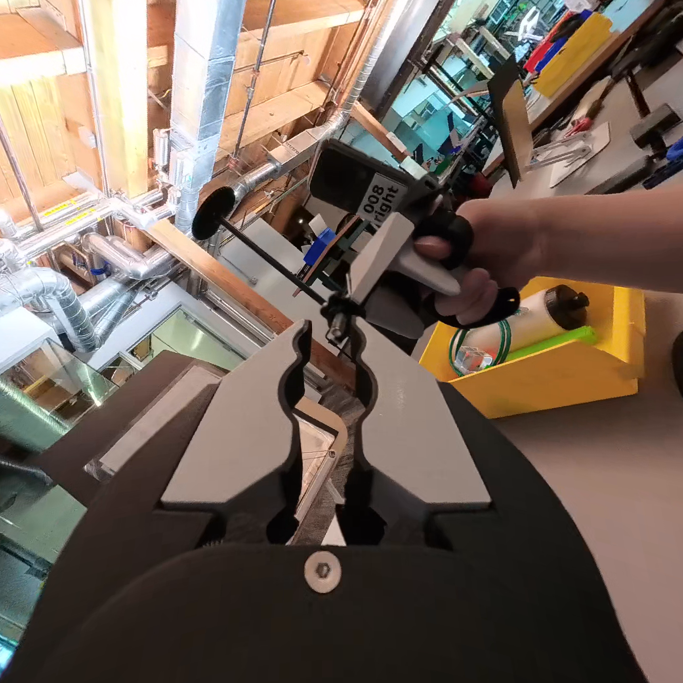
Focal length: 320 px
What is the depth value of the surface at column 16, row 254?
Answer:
7.1 feet
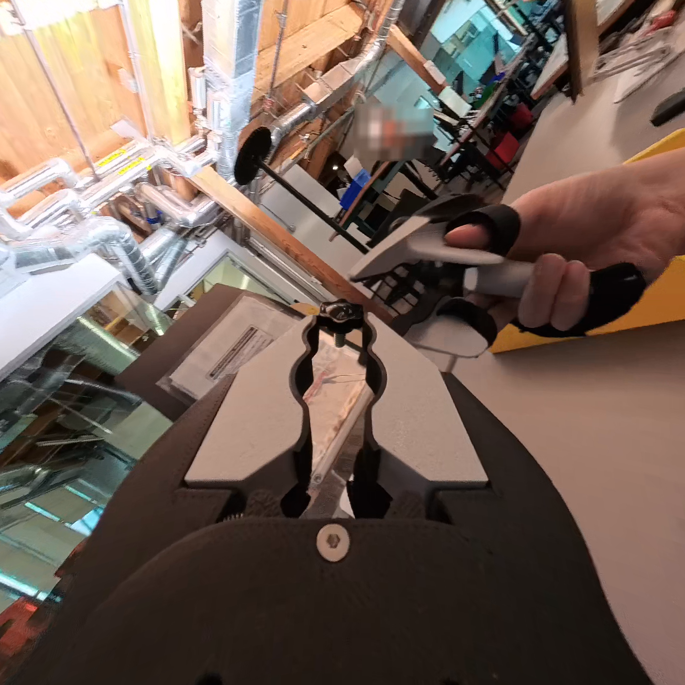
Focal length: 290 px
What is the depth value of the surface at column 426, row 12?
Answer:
15.5 feet
